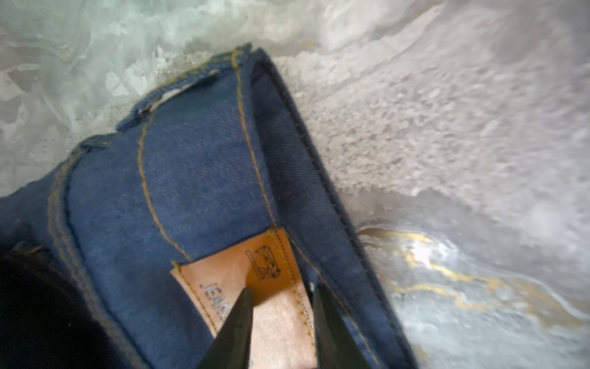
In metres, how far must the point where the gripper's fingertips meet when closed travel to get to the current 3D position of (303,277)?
0.015

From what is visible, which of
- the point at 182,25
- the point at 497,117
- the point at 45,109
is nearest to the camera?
the point at 497,117

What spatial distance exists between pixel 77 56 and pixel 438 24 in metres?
0.176

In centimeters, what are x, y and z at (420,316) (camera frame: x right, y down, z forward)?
(6.2, 5.6, 9.0)

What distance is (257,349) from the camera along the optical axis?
10.5 centimetres

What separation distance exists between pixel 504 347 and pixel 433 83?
10.1cm

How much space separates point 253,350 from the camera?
10.5cm

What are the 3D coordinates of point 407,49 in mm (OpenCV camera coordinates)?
(43, -42, 71)

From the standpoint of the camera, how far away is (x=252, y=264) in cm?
9.3

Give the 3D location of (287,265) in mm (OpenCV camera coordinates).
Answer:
(3, 35, 91)

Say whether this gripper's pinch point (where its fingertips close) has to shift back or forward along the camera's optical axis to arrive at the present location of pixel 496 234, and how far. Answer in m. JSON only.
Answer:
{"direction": "back", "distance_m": 0.019}

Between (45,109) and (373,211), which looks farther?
(45,109)

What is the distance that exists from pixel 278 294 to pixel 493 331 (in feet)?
0.287

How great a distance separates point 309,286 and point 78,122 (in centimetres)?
16.6

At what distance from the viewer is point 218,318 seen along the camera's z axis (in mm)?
102

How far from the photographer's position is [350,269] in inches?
3.65

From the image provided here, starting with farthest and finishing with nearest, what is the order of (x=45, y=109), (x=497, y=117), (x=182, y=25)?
(x=45, y=109)
(x=182, y=25)
(x=497, y=117)

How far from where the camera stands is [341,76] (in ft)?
0.258

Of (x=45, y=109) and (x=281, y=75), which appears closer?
(x=281, y=75)

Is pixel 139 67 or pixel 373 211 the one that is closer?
pixel 373 211

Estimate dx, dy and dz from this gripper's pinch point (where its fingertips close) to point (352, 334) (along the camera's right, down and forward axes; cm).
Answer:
(3.5, 1.6, 0.1)

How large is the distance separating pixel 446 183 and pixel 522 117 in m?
0.027

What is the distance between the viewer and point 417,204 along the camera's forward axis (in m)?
0.081

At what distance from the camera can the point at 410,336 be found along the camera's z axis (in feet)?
0.308

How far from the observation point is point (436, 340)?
0.091 metres

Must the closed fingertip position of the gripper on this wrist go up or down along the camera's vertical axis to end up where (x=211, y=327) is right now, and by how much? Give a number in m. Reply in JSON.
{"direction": "down", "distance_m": 0.019}

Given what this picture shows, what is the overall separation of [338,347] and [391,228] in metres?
0.047
